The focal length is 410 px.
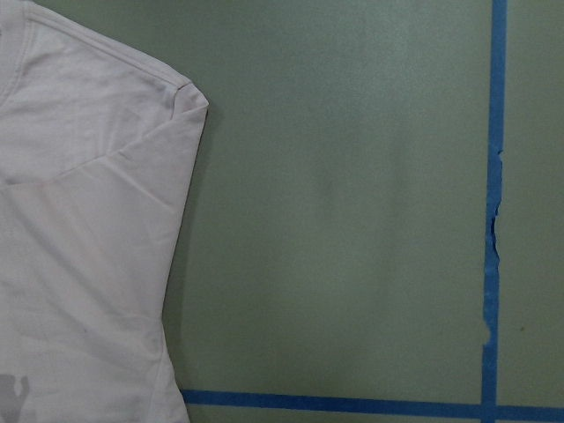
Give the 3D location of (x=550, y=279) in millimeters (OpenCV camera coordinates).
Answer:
(179, 47, 273)

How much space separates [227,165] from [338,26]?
125mm

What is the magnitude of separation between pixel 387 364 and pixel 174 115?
22.7cm

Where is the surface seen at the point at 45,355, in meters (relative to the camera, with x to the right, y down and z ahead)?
(-0.168, 0.103, 0.286)

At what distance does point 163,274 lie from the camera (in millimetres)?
284

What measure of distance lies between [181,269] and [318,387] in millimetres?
124

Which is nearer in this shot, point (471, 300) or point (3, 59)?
point (471, 300)

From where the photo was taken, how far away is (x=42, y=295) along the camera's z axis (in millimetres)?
288

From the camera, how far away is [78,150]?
0.293 meters

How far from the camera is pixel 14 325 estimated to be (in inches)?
11.38

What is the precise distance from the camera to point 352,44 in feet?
0.935

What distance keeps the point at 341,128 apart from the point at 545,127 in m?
0.137

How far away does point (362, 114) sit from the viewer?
283mm

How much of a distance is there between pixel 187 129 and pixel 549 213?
0.255m

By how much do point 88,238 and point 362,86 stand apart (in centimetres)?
22.0

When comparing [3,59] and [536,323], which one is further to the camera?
[3,59]

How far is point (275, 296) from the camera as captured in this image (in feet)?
0.925

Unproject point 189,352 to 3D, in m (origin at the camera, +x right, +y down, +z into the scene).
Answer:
(-0.065, 0.099, 0.284)

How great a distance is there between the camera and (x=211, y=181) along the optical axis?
0.943 ft

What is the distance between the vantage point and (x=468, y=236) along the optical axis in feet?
0.907
